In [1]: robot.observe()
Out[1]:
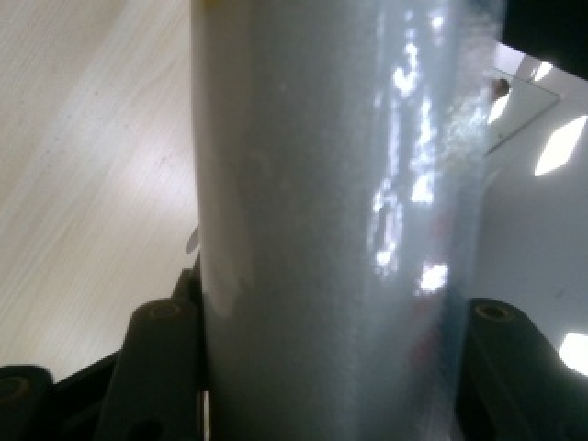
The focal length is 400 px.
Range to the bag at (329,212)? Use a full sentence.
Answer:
The distance between the lens and the bag at (329,212) is 2.3 inches.
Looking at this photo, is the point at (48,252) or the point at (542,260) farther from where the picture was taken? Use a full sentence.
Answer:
Of the point at (48,252) and the point at (542,260), the more remote from the camera is the point at (542,260).
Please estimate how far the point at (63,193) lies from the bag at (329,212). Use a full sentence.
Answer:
The actual distance between the point at (63,193) and the bag at (329,212) is close to 9.6 inches.
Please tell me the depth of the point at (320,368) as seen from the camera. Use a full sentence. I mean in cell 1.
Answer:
Relative to the camera, the point at (320,368) sits at a depth of 2.5 inches.
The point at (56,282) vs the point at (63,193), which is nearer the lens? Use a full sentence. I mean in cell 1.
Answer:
For the point at (56,282) versus the point at (63,193), closer to the camera is the point at (63,193).
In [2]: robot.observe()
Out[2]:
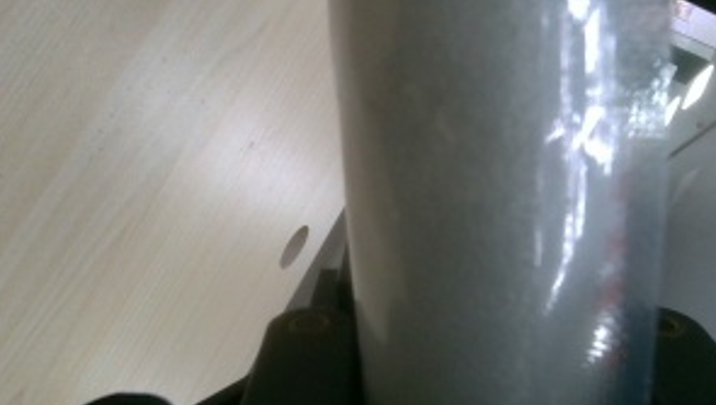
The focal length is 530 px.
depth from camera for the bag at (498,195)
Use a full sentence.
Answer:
In this image, the depth of the bag at (498,195) is roughly 2.2 inches.
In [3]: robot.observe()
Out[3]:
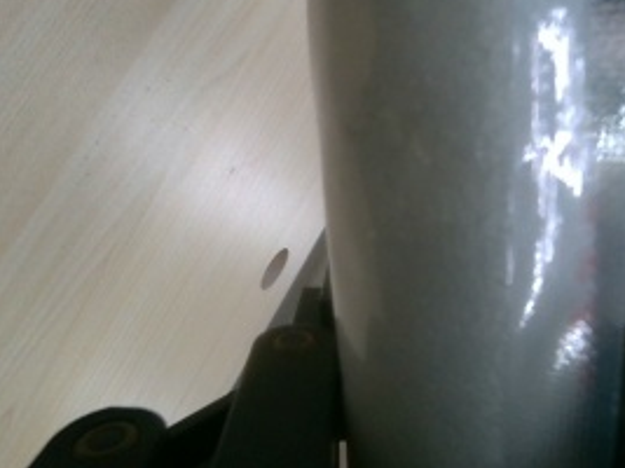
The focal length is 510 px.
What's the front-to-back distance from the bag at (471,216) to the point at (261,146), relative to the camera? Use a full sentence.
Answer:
The distance from the camera to the point at (261,146) exceeds that to the bag at (471,216) by 13.7 inches.
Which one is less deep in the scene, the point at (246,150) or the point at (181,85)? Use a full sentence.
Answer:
Between the point at (246,150) and the point at (181,85), the one that comes first in depth is the point at (181,85).
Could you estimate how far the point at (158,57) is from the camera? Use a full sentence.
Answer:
From the lens, the point at (158,57) is about 10.2 inches away.
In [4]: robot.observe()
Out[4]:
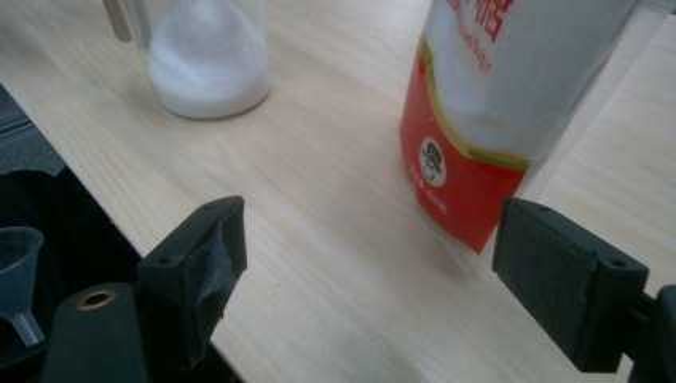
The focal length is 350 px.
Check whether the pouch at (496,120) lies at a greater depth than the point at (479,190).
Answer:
No.
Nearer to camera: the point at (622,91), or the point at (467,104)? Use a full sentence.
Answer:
Comparing the point at (622,91) with the point at (467,104), the nearer to the camera is the point at (467,104).
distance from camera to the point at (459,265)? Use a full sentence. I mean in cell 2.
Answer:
The scene depth at the point at (459,265) is 2.4 inches.
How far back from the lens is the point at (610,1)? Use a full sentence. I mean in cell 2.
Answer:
In camera coordinates, the point at (610,1) has a depth of 2.1 inches.
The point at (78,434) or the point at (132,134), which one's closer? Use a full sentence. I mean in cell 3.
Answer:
Between the point at (78,434) and the point at (132,134), the nearer to the camera turns out to be the point at (78,434).
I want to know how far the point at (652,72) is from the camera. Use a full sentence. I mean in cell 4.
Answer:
The range from the camera to the point at (652,72) is 12.1 inches.
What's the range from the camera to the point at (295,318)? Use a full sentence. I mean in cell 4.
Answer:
The z-distance from the camera to the point at (295,318) is 5.7 inches.
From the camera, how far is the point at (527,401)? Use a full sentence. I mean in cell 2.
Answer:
Along the camera's viewing axis, the point at (527,401) is 2.4 inches out.
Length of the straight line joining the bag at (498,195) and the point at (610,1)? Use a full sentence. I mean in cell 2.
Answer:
From the bag at (498,195) to the point at (610,1) it is 0.9 inches.
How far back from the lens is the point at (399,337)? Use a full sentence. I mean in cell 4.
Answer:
The camera's distance to the point at (399,337) comes out to 5.5 inches.
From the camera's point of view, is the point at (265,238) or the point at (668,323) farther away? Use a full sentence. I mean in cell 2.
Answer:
Between the point at (668,323) and the point at (265,238), the object deeper in the scene is the point at (265,238).
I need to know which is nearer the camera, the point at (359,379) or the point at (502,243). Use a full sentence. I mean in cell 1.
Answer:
Weighing the point at (359,379) against the point at (502,243) for camera distance, the nearer is the point at (359,379).
